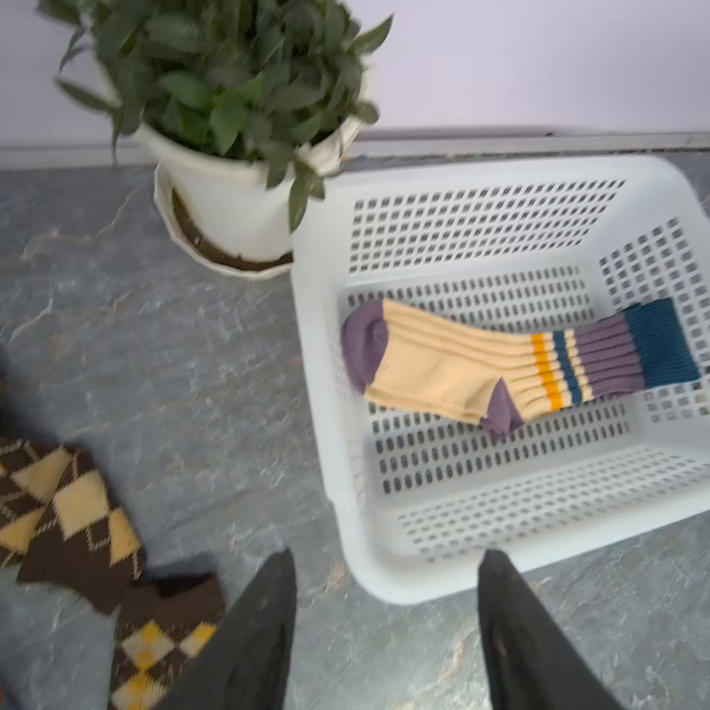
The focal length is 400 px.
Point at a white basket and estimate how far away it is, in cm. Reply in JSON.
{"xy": [513, 245], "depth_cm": 39.8}
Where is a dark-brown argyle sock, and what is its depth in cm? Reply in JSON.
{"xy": [28, 509], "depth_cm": 28.2}
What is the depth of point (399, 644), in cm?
31.4
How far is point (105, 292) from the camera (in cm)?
34.0
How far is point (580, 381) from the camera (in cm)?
38.0
